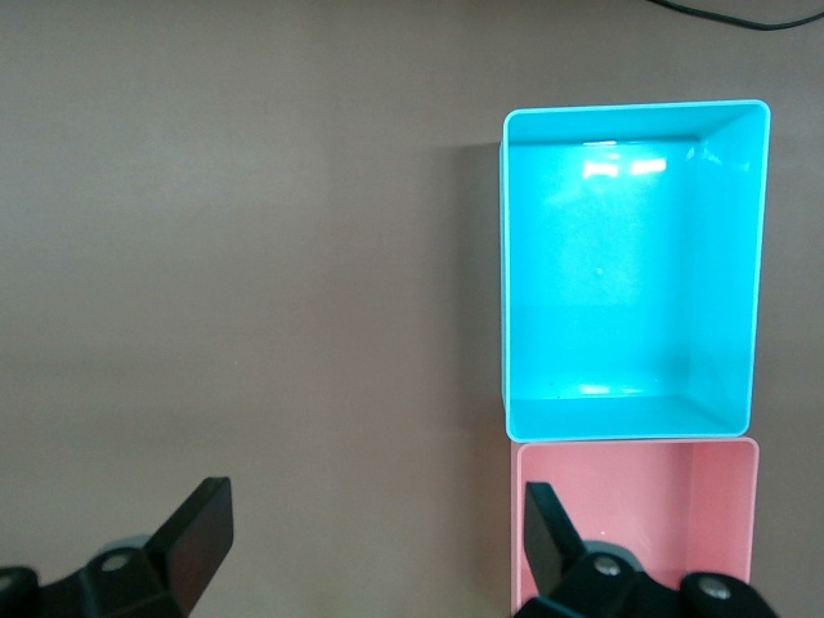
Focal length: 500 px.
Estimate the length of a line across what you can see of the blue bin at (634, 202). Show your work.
Real size ~ 31.7 cm
Opposite edges: (634, 105), (639, 438)
Size in pixels = sqrt((639 - 634)**2 + (438 - 105)**2) = 333 px
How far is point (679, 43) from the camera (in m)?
0.53
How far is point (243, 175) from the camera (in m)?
0.57
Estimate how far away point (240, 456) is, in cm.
61.3
